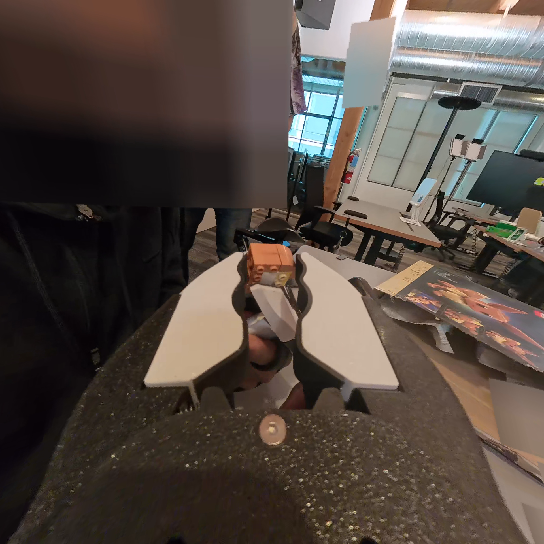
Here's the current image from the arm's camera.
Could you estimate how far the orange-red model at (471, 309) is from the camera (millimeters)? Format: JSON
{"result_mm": 390}
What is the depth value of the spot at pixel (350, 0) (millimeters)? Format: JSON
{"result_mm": 3071}
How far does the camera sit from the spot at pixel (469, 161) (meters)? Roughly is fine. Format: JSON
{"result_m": 4.22}
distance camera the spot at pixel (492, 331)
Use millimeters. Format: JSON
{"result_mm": 339}
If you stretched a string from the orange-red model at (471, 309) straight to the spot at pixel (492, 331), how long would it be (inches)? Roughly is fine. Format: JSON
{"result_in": 2}
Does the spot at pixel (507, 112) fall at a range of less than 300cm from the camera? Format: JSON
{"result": false}
